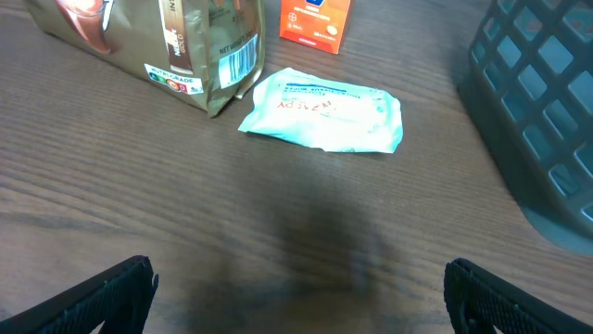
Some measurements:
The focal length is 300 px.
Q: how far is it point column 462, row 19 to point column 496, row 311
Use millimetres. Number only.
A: 444
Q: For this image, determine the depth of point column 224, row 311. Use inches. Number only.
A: 7
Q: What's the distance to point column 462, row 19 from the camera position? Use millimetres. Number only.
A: 404
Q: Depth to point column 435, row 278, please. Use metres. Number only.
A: 0.20
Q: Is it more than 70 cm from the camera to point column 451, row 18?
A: nope
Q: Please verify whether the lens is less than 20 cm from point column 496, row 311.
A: yep
